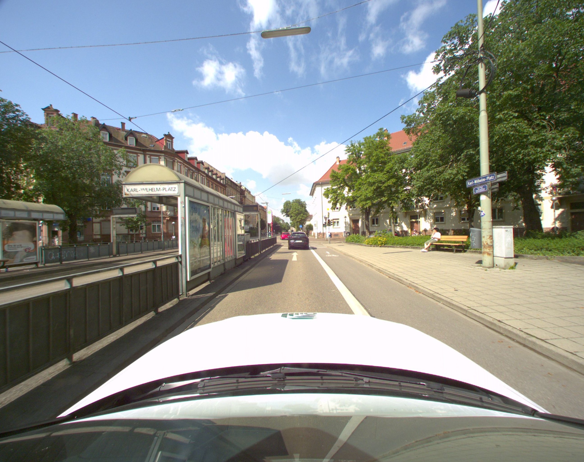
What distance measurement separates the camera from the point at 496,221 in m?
25.7

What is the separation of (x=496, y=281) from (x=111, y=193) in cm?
3008

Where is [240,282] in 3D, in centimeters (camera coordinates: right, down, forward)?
(-167, 158, 663)

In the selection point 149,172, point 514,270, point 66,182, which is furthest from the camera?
point 66,182

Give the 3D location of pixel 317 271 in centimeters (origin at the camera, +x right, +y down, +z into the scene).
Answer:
(82, 154, 825)

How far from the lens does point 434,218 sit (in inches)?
1221

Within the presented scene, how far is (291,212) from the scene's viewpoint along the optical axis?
71.2 m

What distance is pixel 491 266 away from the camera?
7101 millimetres

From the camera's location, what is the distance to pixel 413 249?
13533 mm

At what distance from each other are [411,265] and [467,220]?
2678cm

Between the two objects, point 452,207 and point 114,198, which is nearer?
point 114,198

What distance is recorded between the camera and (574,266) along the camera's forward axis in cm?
660

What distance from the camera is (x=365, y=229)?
37.5m

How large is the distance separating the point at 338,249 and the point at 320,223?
77.0 feet

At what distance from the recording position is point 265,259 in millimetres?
12170

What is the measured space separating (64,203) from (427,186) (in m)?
26.7

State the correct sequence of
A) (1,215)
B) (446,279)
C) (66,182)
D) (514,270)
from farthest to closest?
(66,182), (1,215), (514,270), (446,279)

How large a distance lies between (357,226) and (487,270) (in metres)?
32.5

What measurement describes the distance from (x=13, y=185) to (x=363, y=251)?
1064 inches

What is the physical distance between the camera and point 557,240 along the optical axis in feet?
29.2

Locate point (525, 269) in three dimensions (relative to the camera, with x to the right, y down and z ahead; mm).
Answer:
(6948, 1179, 6626)

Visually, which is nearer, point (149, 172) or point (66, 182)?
point (149, 172)

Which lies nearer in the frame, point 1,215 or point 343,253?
point 1,215
